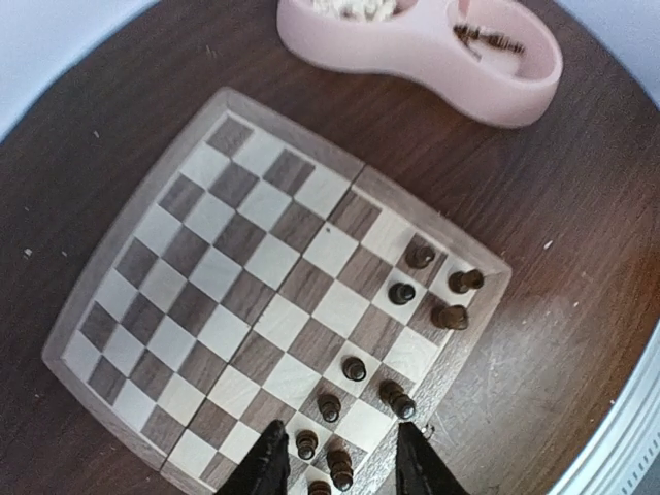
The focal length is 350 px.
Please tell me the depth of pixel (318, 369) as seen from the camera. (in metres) roughly 0.230 metres
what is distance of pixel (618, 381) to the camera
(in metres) roughly 0.264 metres
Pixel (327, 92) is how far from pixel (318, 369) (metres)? roughly 0.238 metres
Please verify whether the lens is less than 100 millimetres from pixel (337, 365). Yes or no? no
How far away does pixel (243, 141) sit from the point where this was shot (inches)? roughly 10.1 inches
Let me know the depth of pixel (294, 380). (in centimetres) roughly 22.8 centimetres
